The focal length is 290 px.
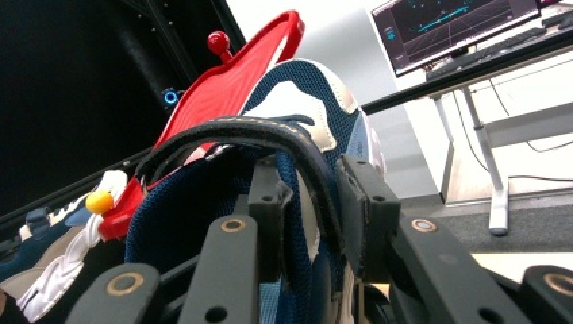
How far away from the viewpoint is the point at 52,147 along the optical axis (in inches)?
42.41

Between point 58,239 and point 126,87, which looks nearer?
point 58,239

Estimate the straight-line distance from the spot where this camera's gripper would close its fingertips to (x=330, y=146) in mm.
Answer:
32

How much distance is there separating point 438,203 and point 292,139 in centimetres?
188.1

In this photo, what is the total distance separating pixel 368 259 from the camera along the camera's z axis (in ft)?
0.260

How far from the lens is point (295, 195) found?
0.089m

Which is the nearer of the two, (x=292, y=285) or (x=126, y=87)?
(x=292, y=285)

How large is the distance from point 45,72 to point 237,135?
1403 mm

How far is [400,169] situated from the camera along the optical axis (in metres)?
1.741

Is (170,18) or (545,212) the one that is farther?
(170,18)

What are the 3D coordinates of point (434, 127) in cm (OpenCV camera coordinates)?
(97.9, -22.3, 192.6)

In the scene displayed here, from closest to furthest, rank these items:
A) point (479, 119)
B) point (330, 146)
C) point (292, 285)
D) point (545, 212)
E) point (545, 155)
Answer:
point (292, 285), point (330, 146), point (545, 212), point (479, 119), point (545, 155)

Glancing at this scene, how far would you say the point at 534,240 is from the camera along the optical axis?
3.943 feet

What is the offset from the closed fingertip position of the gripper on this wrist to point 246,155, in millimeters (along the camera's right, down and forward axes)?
(-24, -9, 1)

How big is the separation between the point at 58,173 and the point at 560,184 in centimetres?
220.3

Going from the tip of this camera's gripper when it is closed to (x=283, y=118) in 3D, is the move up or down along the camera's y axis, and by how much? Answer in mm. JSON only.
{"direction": "up", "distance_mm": 29}

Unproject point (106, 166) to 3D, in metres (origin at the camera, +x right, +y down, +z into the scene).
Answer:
(-0.734, 0.022, 1.194)

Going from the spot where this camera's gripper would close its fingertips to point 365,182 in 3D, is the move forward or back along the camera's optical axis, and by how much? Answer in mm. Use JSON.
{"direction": "back", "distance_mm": 27}

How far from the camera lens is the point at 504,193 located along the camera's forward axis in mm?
1511

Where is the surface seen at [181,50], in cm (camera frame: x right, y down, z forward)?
(-54.2, -57.8, 152.6)

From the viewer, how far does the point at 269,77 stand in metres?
0.179

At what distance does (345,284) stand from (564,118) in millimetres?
1746

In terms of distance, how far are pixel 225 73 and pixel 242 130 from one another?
14.72 inches

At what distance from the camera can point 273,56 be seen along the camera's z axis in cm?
30.7

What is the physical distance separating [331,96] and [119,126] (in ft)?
4.414

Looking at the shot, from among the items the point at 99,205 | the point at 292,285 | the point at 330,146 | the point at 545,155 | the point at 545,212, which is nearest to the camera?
the point at 292,285

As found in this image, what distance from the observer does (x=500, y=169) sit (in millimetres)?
1624
